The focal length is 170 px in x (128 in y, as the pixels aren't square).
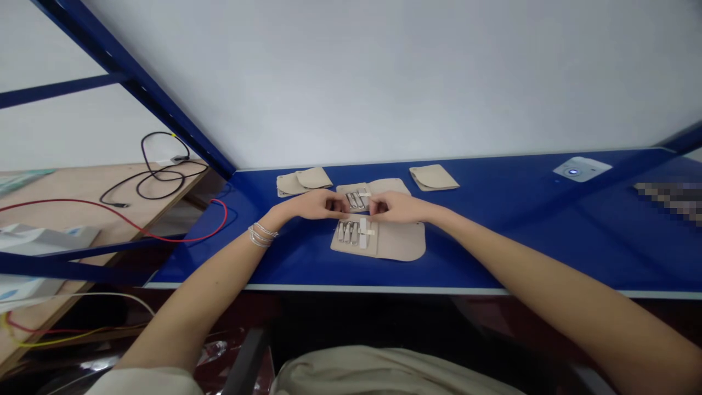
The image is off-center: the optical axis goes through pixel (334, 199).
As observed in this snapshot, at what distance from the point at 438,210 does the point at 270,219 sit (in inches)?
10.39

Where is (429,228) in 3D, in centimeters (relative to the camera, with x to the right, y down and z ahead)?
(17.2, 6.9, 31.3)

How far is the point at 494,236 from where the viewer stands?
22.8 cm

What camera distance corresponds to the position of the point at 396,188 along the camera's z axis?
39.7 centimetres

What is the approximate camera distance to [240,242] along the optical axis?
0.27 metres

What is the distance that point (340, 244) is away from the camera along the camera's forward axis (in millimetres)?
308

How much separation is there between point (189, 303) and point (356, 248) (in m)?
0.24

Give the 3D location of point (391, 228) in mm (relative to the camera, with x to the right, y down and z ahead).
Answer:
(107, 71, 321)

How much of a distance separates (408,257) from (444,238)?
80 millimetres

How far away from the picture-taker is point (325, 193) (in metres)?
0.32

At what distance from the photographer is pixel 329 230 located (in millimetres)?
338

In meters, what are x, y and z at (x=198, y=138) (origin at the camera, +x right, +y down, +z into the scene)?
(-0.322, -0.194, 0.413)

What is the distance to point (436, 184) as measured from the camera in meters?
0.39

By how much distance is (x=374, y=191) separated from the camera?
39.3 centimetres

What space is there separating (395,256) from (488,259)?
0.12 metres

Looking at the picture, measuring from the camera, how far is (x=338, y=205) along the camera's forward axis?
1.176 ft
